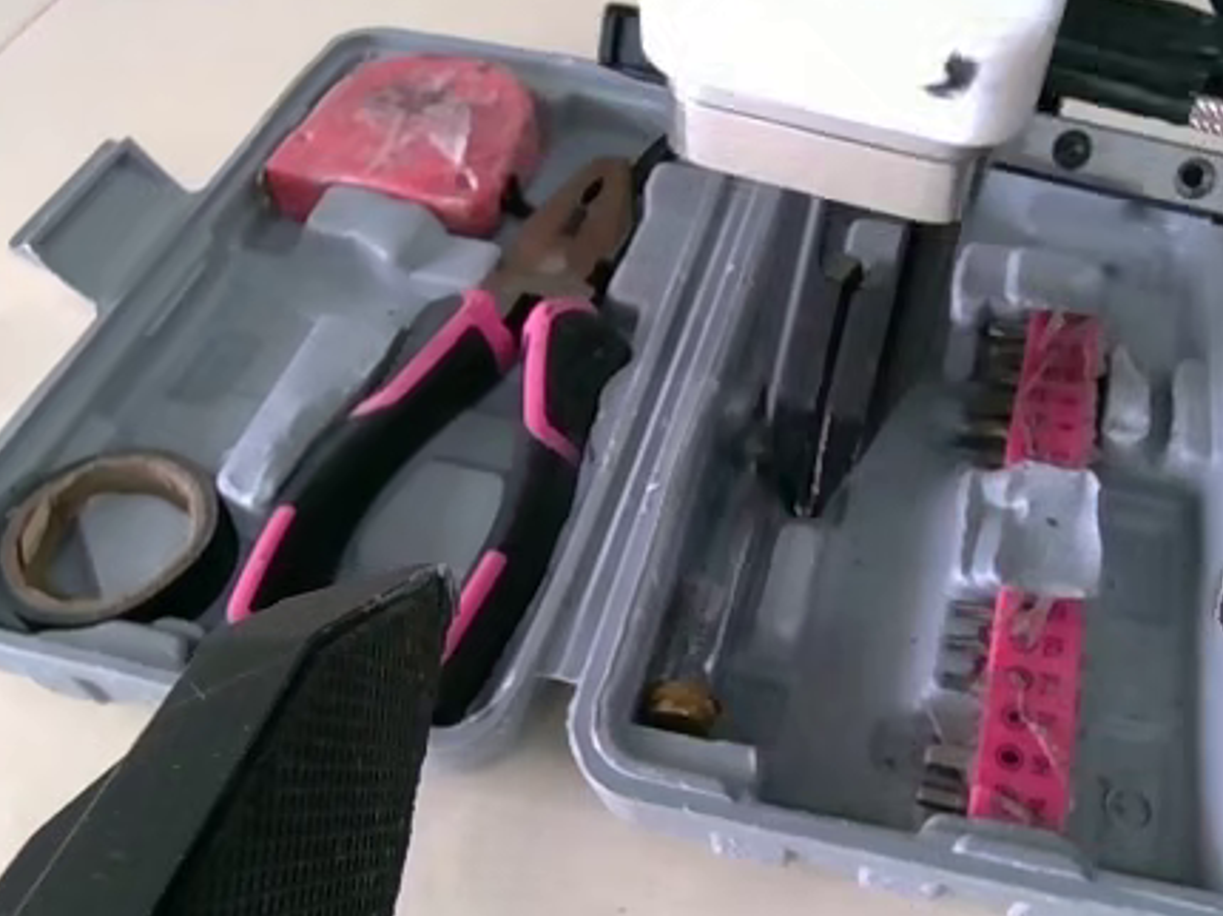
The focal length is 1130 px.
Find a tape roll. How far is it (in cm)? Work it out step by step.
Position in the image: (41, 519)
Edges: (1, 549), (233, 526)
Apparent span = √((233 − 1)² + (549 − 526)²) = 233 px
Actual span ≈ 4.2 cm
Depth = focal length × actual span / apparent span = 1130 × 4.2 / 233 = 20.4 cm
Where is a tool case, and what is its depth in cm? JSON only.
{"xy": [237, 305], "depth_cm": 26.5}
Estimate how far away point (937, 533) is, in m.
0.232
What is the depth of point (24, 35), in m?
0.341
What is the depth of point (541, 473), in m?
0.223
